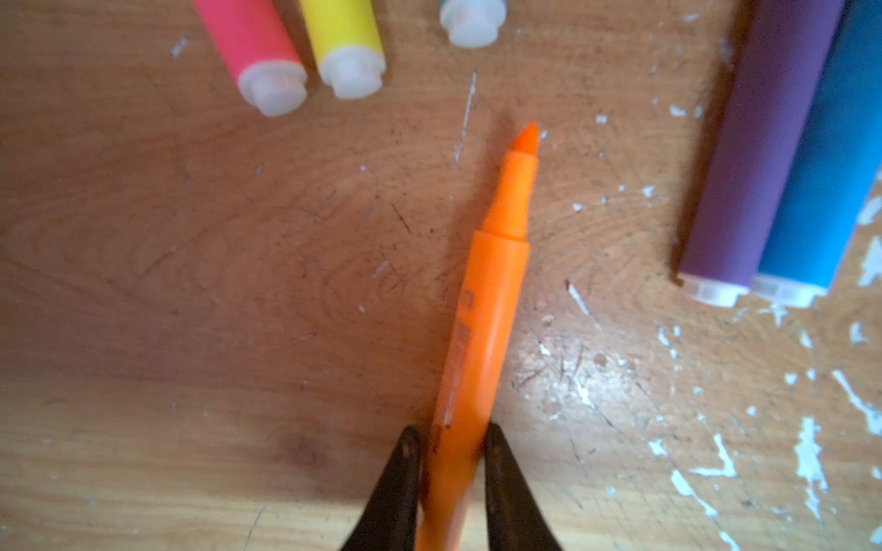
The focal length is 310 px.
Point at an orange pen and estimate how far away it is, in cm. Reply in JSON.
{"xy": [500, 249], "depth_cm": 7.6}
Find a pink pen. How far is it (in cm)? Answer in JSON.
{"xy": [243, 24], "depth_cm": 6.5}
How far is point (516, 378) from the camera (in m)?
0.10
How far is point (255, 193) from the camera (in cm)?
8.4
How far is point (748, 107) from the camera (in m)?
0.08
